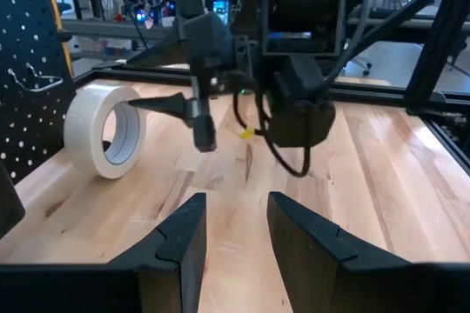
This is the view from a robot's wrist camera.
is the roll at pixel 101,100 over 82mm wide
Yes.
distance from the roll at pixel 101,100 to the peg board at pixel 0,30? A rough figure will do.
Roughly 0.11m.
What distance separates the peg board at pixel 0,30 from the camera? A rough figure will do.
Roughly 0.26m.
